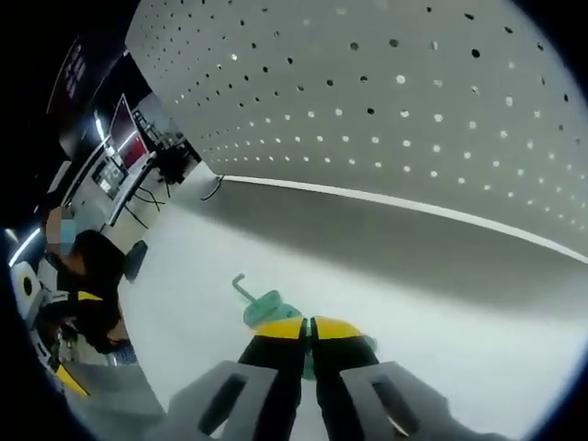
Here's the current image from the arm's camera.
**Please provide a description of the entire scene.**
A gripper with black fingers and yellow tips is positioned over a white surface, close to a green object that has a thin, hooked part. A pale panel perforated with holes rises behind the surface. At the left, a person and assorted equipment are visible in a cluttered indoor space.

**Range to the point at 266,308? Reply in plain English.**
0.164m, roughly.

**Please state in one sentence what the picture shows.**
The picture shows a gripper with yellow-tipped fingers reaching towards a green object on a white surface in front of a perforated panel.

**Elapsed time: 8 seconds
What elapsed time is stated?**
8 seconds

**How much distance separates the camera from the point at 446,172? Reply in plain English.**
Looks like 0.122m.

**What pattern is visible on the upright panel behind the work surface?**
Rows of small round holes

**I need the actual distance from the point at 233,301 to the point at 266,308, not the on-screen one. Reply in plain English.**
Roughly 0.047m in a straight line.

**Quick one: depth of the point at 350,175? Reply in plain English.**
The point at 350,175 sits about 0.187m away.

